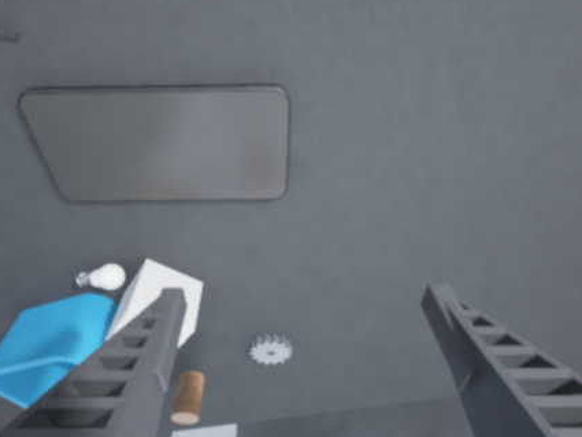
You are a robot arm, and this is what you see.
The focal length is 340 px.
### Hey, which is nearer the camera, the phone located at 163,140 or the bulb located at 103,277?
The phone.

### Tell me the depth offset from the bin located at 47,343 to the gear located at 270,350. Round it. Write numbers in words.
Nine centimetres.

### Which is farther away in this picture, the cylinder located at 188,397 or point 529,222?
The cylinder located at 188,397.

